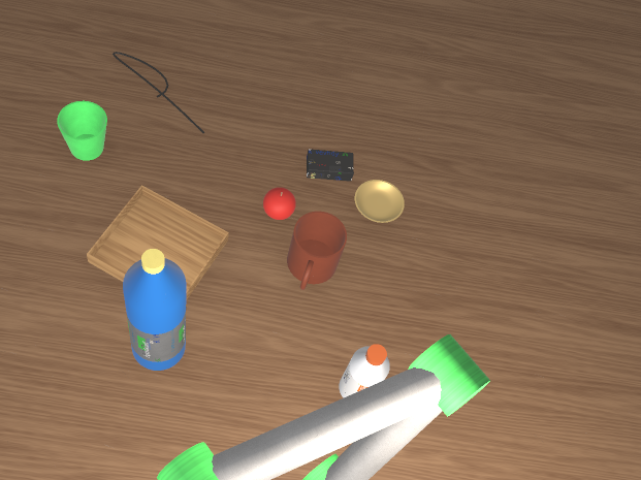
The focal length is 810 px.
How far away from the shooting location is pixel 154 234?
1.422 meters

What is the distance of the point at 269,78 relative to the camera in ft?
5.370

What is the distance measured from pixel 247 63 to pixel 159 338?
69.0 centimetres

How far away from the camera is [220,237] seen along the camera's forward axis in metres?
1.439

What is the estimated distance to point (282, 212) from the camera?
4.724 feet

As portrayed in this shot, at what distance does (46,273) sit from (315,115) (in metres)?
0.602

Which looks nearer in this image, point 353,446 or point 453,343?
point 453,343

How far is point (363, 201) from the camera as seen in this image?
1.521m

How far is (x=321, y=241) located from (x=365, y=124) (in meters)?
0.293

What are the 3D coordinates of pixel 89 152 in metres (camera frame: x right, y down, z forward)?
(-0.418, -0.159, 1.450)

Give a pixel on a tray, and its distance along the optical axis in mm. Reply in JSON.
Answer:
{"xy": [159, 231], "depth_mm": 1427}

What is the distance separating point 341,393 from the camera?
4.370 feet

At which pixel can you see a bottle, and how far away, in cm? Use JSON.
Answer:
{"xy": [156, 311], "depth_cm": 110.5}

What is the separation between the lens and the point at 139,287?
42.79 inches

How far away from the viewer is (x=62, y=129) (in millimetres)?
1431

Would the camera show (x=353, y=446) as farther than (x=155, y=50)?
No

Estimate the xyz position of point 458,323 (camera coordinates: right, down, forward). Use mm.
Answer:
(245, 148, 1432)

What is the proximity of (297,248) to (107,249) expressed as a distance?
335 millimetres
